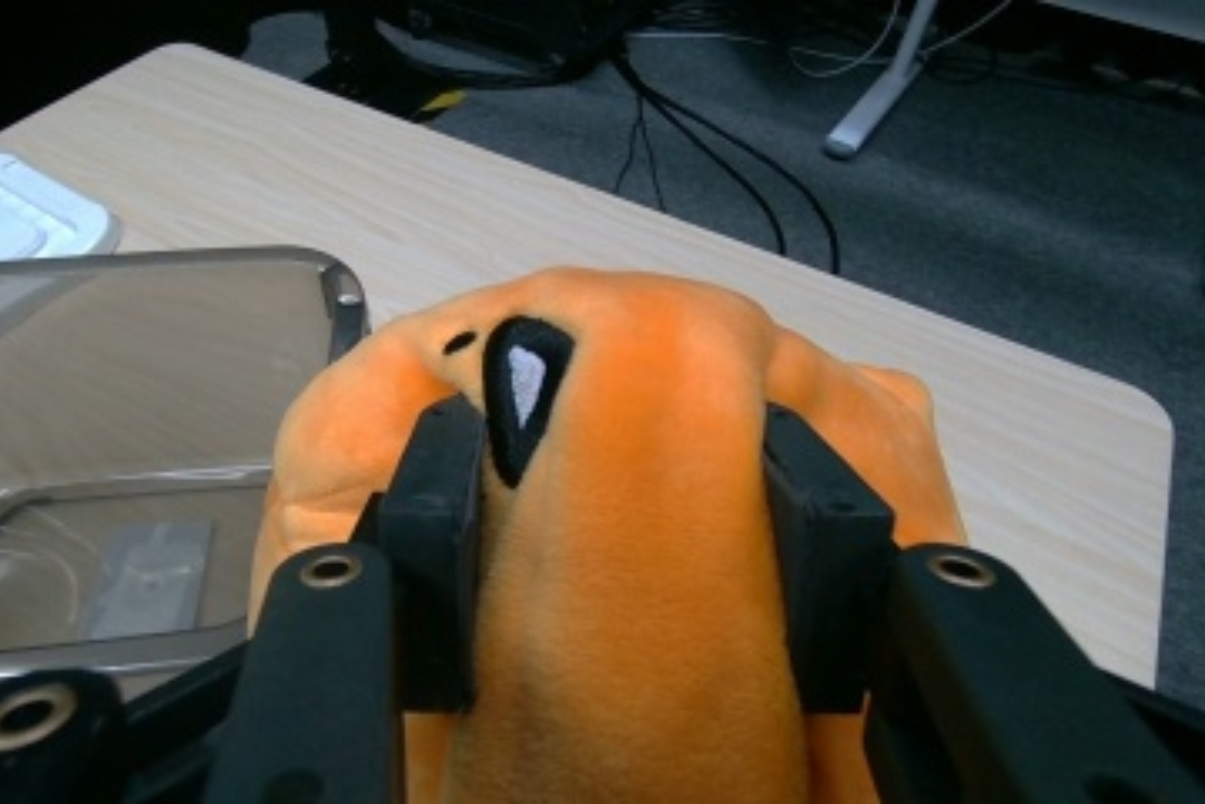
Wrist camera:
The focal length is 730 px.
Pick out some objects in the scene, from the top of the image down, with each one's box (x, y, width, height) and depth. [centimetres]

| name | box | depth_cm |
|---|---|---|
| white metal table leg | [823, 0, 114, 157] | 165.0 |
| black cable | [920, 47, 81, 37] | 182.6 |

